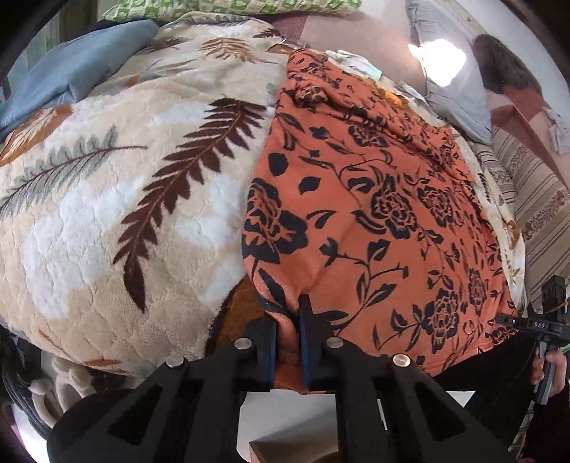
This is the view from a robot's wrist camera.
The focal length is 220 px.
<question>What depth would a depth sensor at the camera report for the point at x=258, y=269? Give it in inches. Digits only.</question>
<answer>4.5</answer>
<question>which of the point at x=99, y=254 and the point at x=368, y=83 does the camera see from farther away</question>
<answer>point at x=368, y=83</answer>
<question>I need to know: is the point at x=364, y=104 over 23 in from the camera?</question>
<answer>No</answer>
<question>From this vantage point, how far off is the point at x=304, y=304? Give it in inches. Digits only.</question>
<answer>4.2</answer>
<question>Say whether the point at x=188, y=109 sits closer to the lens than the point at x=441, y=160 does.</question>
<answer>Yes</answer>
